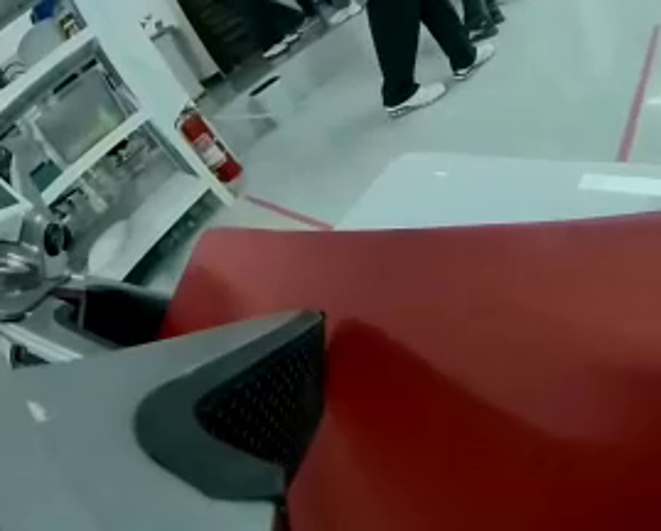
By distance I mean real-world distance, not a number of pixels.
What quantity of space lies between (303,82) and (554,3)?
1760 mm

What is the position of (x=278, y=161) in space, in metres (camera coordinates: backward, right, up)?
(-1.991, -0.283, 0.518)

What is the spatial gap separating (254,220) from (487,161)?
1419 millimetres

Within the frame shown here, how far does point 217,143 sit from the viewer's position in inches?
82.54

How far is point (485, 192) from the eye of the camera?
0.333 m

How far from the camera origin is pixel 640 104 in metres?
0.717

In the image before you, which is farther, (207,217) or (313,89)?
(313,89)

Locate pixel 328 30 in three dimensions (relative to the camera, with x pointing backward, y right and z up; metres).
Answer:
(-2.545, -0.143, 1.706)

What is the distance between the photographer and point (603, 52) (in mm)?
936

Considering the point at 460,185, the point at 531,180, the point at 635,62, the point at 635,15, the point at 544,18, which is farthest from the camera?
the point at 544,18

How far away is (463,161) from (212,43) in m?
4.269

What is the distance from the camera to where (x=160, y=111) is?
5.686 ft

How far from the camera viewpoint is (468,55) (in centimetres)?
137.1

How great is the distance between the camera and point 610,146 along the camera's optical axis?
724 mm

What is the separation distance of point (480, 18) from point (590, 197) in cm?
182.3

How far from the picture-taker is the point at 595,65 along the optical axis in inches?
36.53

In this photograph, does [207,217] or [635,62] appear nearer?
[635,62]
